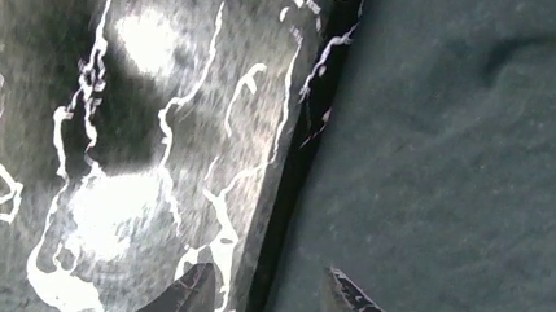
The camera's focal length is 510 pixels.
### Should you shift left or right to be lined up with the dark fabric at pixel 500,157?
right

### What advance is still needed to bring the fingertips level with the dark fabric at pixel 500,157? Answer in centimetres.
10

